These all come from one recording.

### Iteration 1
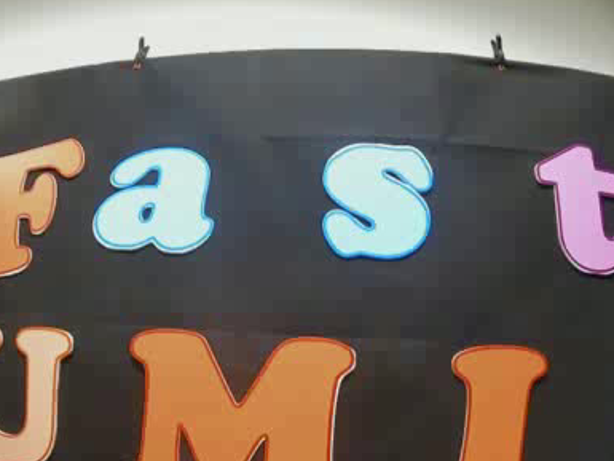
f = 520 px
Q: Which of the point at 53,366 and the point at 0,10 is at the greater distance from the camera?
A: the point at 0,10
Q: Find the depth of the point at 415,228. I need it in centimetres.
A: 88.8 cm
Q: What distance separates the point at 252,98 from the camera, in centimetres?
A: 104.0 cm

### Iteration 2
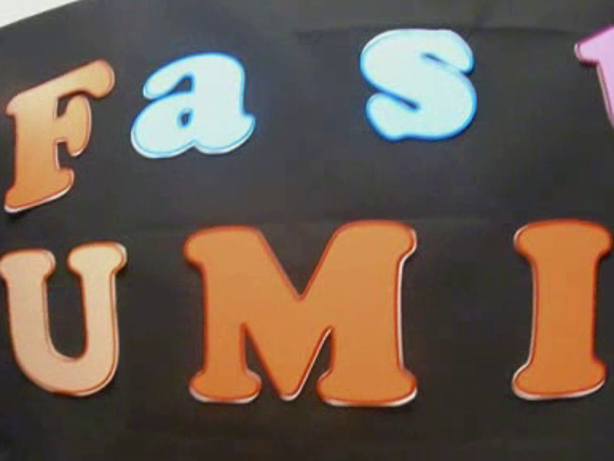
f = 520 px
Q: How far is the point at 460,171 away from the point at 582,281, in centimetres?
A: 27.6 cm
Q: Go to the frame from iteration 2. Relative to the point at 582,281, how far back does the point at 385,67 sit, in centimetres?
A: 13.3 cm
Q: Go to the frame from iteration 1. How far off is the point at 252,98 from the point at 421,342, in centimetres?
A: 63.5 cm
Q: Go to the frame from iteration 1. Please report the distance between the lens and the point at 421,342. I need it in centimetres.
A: 80.6 cm
